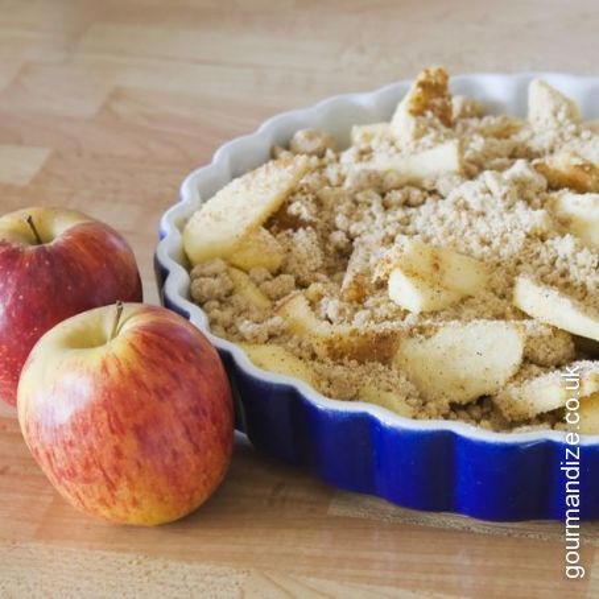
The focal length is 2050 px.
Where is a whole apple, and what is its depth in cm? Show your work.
Location: (128, 414)
Endpoints: (62, 322), (194, 507)
Span in pixels = √((194 − 62)² + (507 − 322)²) = 227 px
Actual span ≈ 7.7 cm
Depth = focal length × actual span / span in pixels = 2050 × 7.7 / 227 = 69.5 cm
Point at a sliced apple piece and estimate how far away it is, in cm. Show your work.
Location: (240, 209)
Endpoints: (186, 253), (305, 156)
Span in pixels = √((305 − 186)² + (253 − 156)²) = 154 px
Actual span ≈ 5.9 cm
Depth = focal length × actual span / span in pixels = 2050 × 5.9 / 154 = 78.5 cm
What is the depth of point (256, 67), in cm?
104.9
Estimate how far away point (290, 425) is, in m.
0.724
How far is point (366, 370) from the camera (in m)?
0.725
